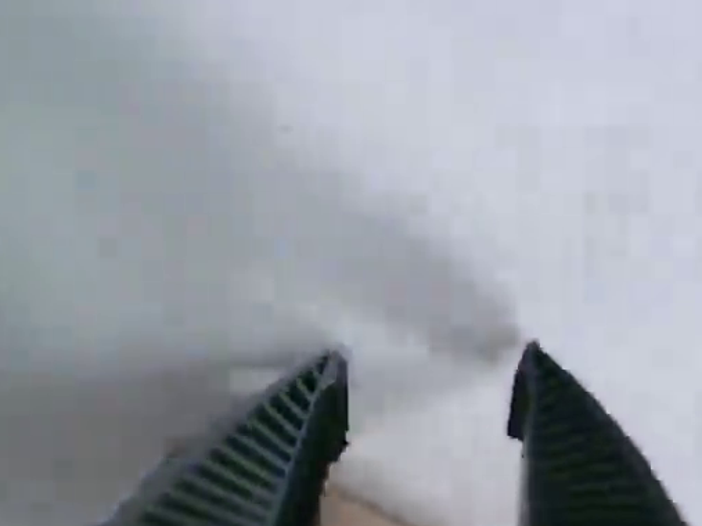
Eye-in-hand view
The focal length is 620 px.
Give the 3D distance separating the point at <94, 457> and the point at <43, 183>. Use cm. The Euclidean distance from the point at <94, 457> to the point at <43, 183> measures 6.6 centimeters.
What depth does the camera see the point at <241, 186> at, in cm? The distance between the lens and the point at <241, 186> is 10.2 centimeters.
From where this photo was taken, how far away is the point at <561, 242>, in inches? The depth of the point at <561, 242> is 4.5 inches.
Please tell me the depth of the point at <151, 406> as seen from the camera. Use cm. The point at <151, 406> has a depth from the camera of 12.9 centimeters.
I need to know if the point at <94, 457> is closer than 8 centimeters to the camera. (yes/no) no
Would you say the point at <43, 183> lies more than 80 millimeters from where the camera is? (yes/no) yes
